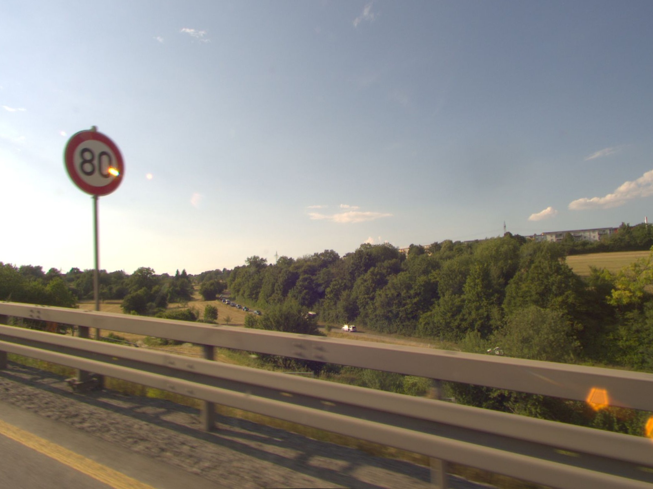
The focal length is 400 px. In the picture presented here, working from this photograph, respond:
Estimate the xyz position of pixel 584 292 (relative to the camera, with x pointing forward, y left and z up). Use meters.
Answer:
(73.96, -45.90, -8.32)

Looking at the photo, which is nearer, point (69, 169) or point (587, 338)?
point (69, 169)

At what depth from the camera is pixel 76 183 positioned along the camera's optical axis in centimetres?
443

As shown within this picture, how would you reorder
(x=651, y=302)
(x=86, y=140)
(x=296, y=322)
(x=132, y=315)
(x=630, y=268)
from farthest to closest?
(x=630, y=268), (x=651, y=302), (x=296, y=322), (x=86, y=140), (x=132, y=315)

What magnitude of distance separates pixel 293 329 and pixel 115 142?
52010 millimetres

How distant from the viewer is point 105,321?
415cm

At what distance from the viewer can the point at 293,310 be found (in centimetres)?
5715

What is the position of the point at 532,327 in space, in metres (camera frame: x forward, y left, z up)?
(36.63, -18.31, -7.12)

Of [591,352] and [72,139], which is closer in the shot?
[72,139]

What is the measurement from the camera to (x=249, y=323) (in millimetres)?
61141

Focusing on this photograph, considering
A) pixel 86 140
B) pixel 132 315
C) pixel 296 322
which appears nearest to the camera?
pixel 132 315

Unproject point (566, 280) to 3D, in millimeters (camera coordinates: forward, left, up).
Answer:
(75093, -43440, -6465)

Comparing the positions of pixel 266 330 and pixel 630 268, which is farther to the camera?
pixel 630 268

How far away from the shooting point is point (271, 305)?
182ft

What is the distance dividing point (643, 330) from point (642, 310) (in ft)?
23.6

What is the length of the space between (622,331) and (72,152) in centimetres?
8259

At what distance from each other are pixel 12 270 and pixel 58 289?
9.85 metres

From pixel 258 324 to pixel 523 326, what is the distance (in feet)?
127

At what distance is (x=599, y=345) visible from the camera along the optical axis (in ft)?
227

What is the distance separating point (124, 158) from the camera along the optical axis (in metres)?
4.95

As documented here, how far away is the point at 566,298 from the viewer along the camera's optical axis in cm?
7386

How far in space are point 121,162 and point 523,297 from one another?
281ft

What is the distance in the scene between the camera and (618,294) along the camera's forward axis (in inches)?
2748
